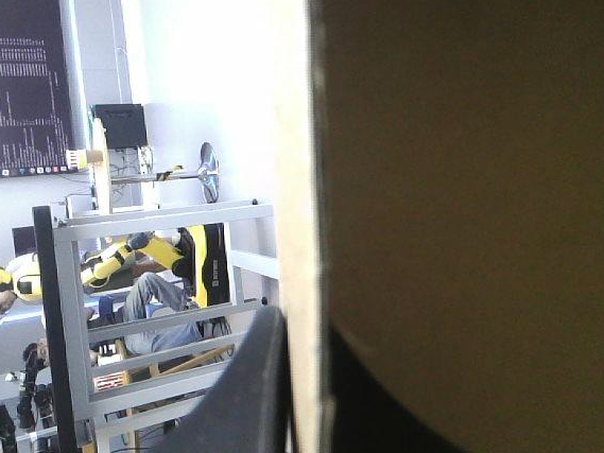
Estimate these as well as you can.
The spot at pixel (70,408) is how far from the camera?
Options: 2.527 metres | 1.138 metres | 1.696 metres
1.696 metres
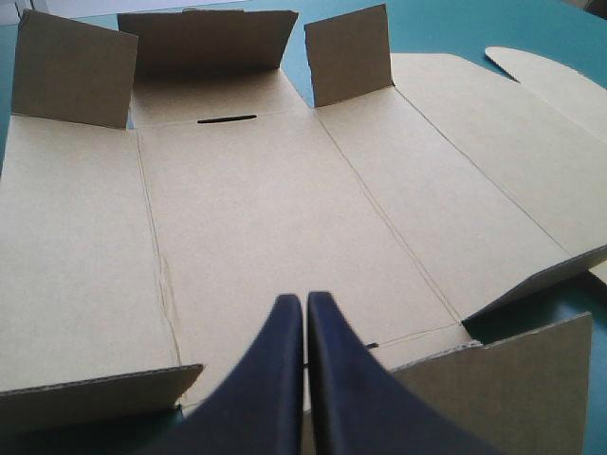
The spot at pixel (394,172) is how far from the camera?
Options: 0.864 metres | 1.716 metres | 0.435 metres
0.435 metres
